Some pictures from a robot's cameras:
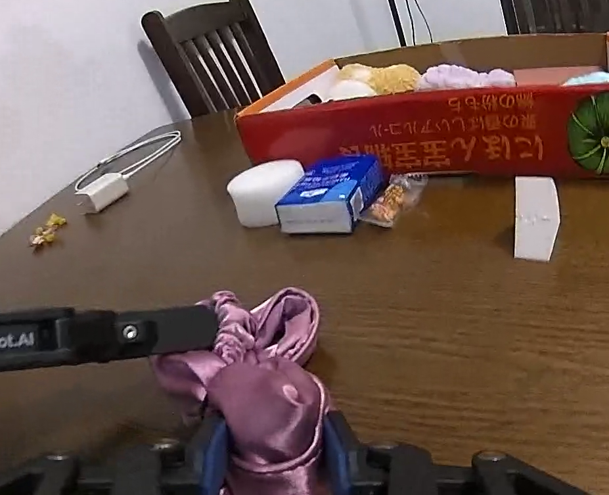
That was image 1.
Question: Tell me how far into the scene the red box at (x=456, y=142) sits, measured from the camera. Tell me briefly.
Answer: It's about 32.9 cm away.

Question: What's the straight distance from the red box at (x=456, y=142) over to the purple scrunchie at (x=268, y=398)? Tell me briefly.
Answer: About 26.0 cm.

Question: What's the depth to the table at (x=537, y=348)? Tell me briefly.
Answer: Depth: 19.1 cm.

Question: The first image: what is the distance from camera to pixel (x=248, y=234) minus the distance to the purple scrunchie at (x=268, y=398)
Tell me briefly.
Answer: The gap is 24.2 cm.

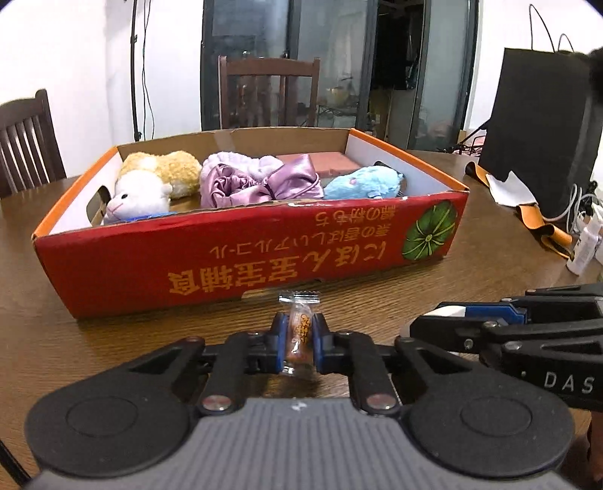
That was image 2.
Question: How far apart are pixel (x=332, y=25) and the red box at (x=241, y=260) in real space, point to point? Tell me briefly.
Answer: Close to 209.6 cm.

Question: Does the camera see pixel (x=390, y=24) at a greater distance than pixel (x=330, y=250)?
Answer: yep

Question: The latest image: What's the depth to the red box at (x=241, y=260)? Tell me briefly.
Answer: About 17.1 cm.

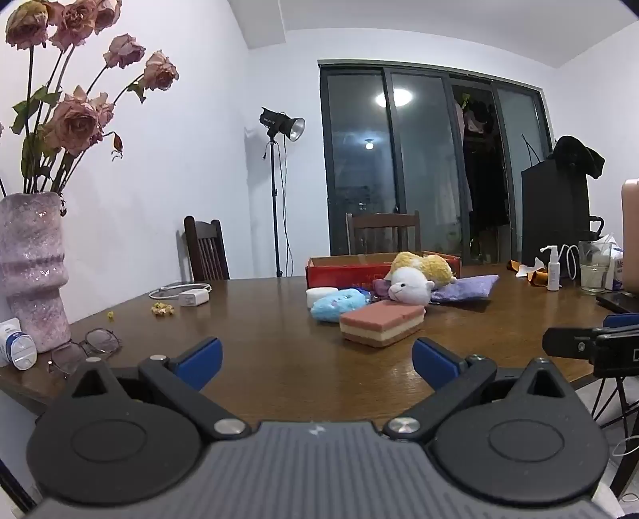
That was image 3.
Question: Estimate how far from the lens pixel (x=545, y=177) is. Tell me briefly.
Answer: 64.8 cm, roughly.

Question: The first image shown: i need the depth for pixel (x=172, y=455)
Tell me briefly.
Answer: 9.6 cm or so.

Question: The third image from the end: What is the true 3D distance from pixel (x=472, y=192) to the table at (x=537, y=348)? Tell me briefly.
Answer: Around 15.7 cm.

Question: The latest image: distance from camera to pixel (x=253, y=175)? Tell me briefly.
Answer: That's 220.6 cm.

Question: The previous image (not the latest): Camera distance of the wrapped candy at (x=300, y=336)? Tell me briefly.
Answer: It's 14.3 cm away.

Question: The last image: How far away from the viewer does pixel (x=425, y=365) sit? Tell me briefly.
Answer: Depth: 12.3 cm.

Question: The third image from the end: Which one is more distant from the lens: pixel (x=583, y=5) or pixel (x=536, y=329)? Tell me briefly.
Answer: Pixel (x=583, y=5) is the more distant one.

